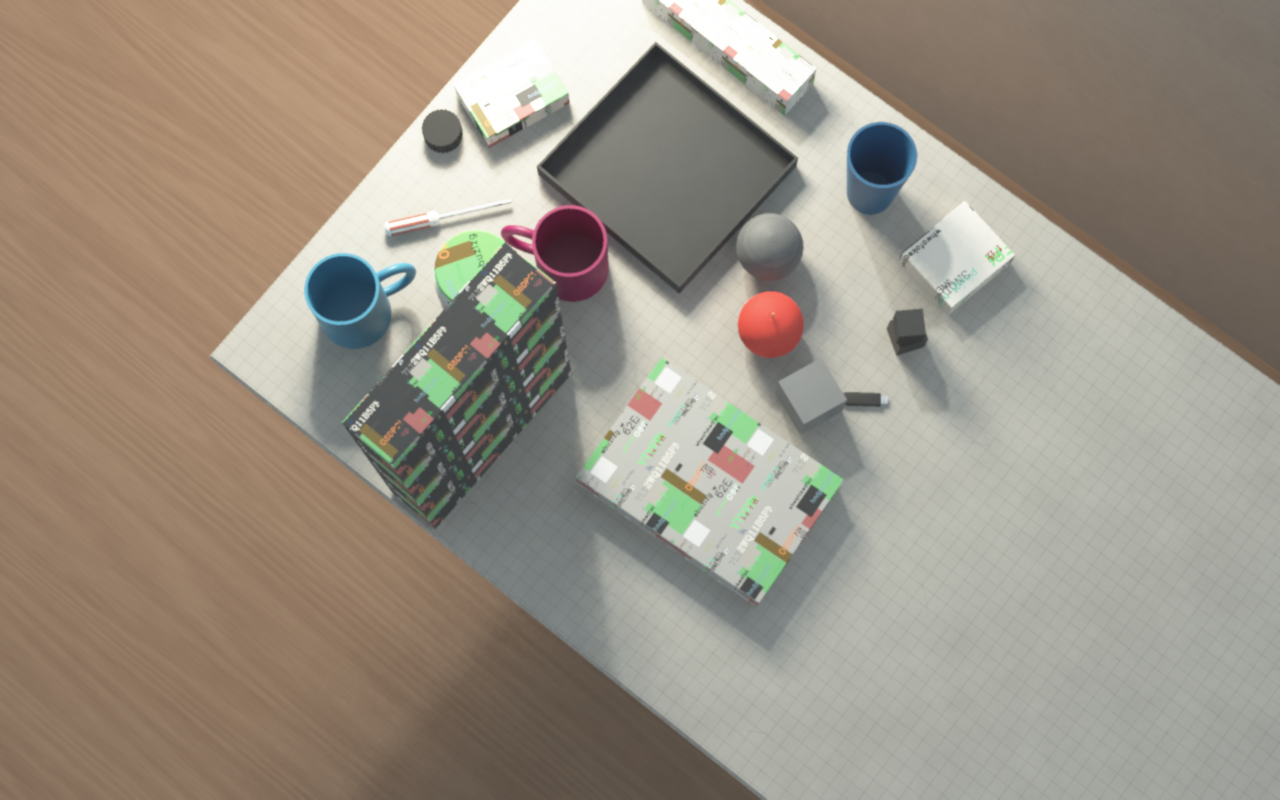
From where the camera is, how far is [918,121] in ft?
8.479

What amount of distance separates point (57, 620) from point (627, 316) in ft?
3.260

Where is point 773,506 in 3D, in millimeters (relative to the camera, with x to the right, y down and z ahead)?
(128, 102, 1801)

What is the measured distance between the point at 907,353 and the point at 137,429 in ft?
3.684

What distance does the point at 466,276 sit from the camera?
1.750 meters

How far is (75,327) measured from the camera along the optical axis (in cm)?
252.5

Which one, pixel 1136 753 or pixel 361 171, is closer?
pixel 1136 753

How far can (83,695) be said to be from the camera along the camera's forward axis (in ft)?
7.900

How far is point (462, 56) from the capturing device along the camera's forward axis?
261.3 cm

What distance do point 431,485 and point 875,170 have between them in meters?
0.568

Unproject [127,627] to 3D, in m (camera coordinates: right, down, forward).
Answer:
(-0.662, 0.294, 2.428)

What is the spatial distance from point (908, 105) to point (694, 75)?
746 mm

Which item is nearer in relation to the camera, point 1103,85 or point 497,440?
point 497,440

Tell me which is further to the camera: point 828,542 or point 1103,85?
point 1103,85

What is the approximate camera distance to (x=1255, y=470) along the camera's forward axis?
1838mm

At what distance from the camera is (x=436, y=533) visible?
72.05 inches

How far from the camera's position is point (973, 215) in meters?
1.875
